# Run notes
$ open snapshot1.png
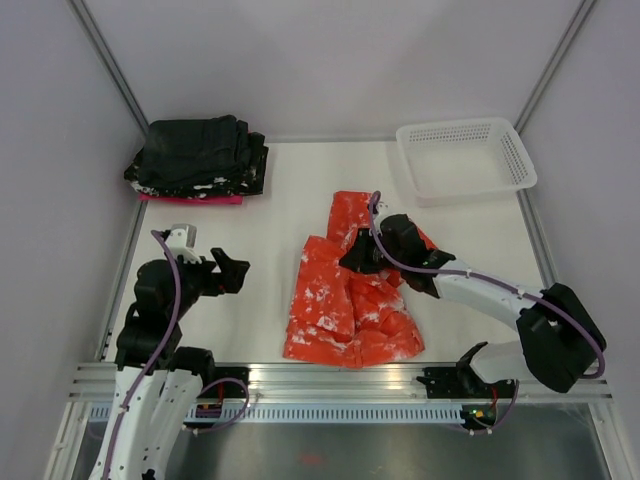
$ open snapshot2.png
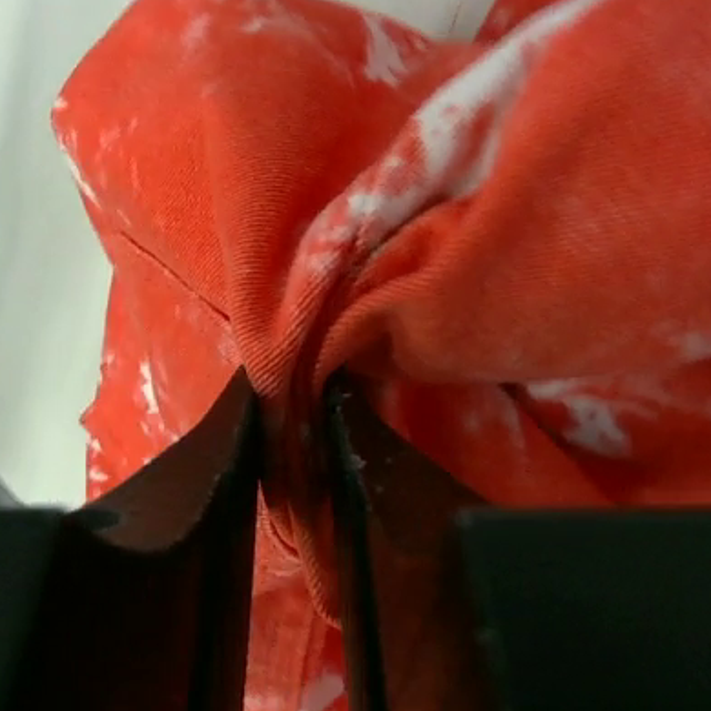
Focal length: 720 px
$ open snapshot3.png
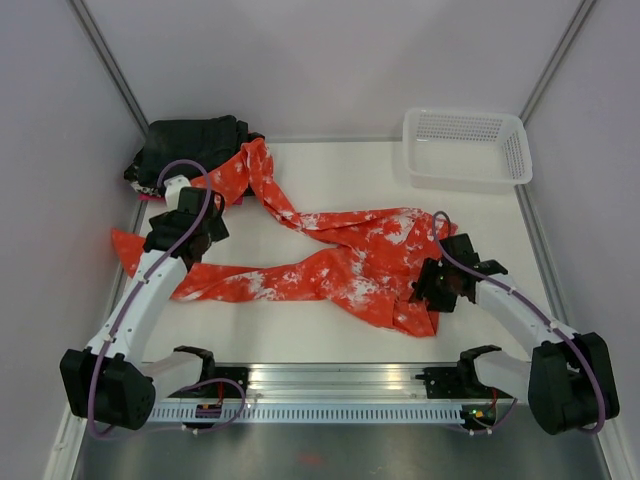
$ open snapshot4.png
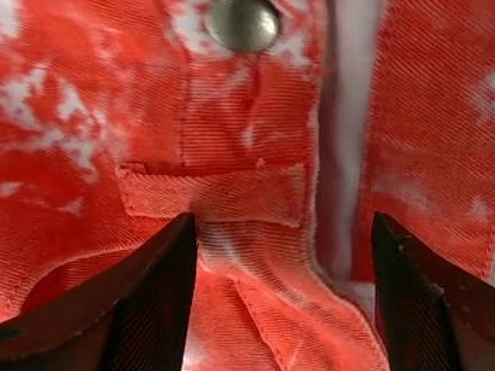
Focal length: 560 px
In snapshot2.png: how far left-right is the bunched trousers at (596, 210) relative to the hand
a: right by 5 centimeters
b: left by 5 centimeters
a
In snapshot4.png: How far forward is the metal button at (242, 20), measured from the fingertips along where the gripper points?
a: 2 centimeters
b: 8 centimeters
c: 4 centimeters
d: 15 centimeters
a
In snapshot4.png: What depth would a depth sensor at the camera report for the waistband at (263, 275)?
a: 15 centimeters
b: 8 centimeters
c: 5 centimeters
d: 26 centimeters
a
